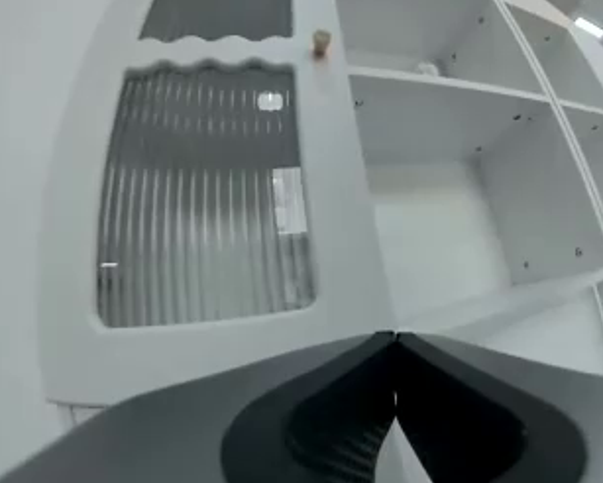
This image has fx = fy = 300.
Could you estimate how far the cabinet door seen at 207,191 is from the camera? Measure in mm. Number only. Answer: 259
